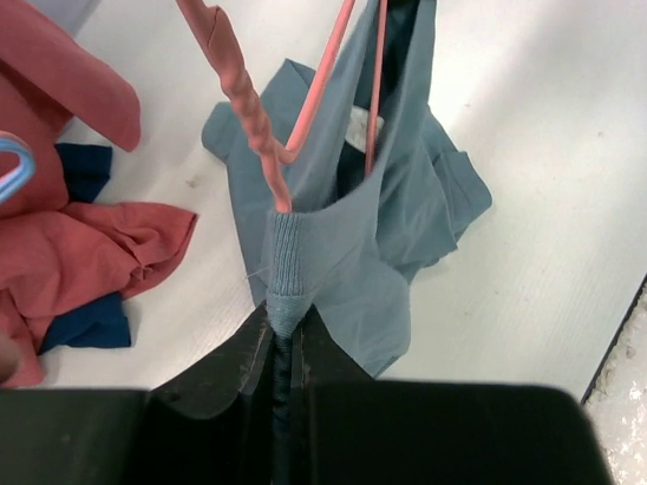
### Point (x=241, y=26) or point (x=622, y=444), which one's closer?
Point (x=622, y=444).

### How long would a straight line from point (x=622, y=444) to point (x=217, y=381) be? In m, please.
0.064 m.

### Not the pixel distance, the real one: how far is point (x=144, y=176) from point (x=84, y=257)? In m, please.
0.118 m.

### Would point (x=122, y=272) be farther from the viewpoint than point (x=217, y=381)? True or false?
True.

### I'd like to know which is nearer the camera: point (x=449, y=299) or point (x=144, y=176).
Point (x=449, y=299).

